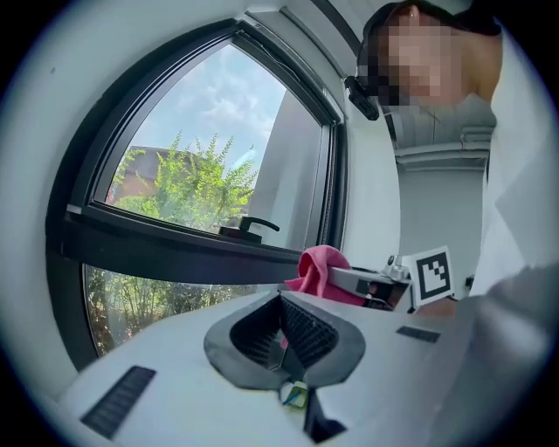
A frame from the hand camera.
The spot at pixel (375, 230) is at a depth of 433 millimeters.
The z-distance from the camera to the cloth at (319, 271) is 184 millimeters.
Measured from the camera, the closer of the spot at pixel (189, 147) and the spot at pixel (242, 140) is the spot at pixel (189, 147).
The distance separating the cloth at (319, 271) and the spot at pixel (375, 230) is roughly 401 millimeters.
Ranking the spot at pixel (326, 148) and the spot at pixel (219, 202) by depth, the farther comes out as the spot at pixel (326, 148).
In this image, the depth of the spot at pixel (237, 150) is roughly 376 millimeters.
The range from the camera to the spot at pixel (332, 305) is 82 millimeters.
